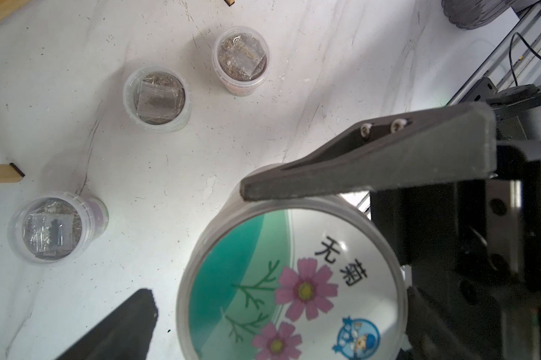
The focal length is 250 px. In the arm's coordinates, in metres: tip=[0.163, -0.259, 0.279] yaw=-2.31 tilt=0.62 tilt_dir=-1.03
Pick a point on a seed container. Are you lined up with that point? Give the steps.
Seed container: pixel (290, 301)
Where the gripper would land if it went straight down: (283, 303)
Offset right in the image ≈ 0.001 m
Offset up in the image ≈ 0.003 m
Image right, in the arm's axes = (cos(yaw), sin(yaw)) = (cos(-2.31), sin(-2.31)) = (-0.674, -0.739)
Image up, in the arm's axes = (-sin(yaw), cos(yaw)) = (0.739, -0.674)
Move = offset right × image right + offset up × image up = 0.001 × (-0.674, -0.739) + 0.003 × (0.739, -0.674) = (0.002, -0.003) m
Goal = tip + move = (0.163, -0.259) + (0.002, -0.003) = (0.165, -0.262) m
Distance to move = √(0.002² + (-0.003)²) = 0.004 m
Lined up (within 0.02 m)? 0.004 < 0.02, so yes
